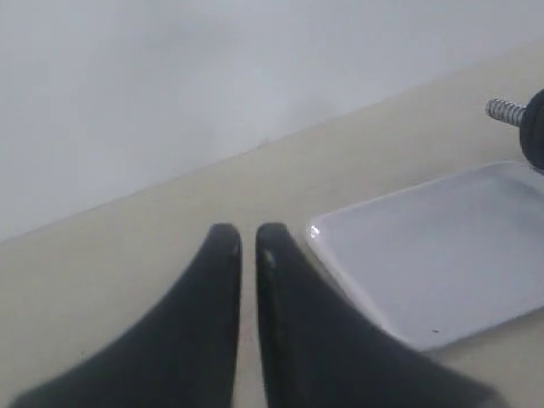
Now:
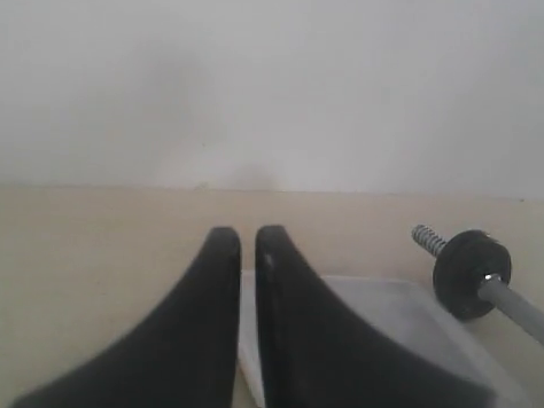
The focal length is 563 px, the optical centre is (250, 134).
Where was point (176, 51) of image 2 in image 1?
[184, 25]
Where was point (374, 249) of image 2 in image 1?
[454, 138]
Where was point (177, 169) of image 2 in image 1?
[233, 134]
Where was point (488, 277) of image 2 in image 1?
out of view
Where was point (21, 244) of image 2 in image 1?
[116, 262]
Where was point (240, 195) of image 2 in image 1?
[303, 135]
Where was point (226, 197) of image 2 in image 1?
[291, 143]
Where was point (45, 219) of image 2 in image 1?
[130, 230]
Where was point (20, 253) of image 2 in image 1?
[117, 271]
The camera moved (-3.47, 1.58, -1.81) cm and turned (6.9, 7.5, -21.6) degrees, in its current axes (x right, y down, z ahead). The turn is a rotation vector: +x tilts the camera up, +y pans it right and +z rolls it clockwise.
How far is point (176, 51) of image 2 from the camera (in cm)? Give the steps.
Same point in image 1: (184, 25)
Lens distortion: small
With the camera's turn undone = (184, 25) rotated by (-6.9, -7.5, 21.6) degrees = (144, 61)
Parallax in x = 144 - 176 = -32 px
Pixels from centre = 144 - 250 = -106 px
Depth = (focal length · move right - pixels from centre · move ahead) / parallax = (563 · (-3.47) - (-106) · (-1.81)) / (-32) = (-1953.61 - 191.86) / (-32) = -2145.47 / (-32) = 67.0 cm
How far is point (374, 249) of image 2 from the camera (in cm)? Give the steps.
Same point in image 1: (454, 138)
Lens distortion: small
With the camera's turn undone = (454, 138) rotated by (-6.9, -7.5, 21.6) degrees = (350, 263)
Parallax in x = 350 - 374 = -24 px
Pixels from centre = 350 - 250 = 100 px
Depth = (focal length · move right - pixels from centre · move ahead) / parallax = (563 · (-3.47) - 100 · (-1.81)) / (-24) = (-1953.61 - (-181)) / (-24) = -1772.61 / (-24) = 73.9 cm
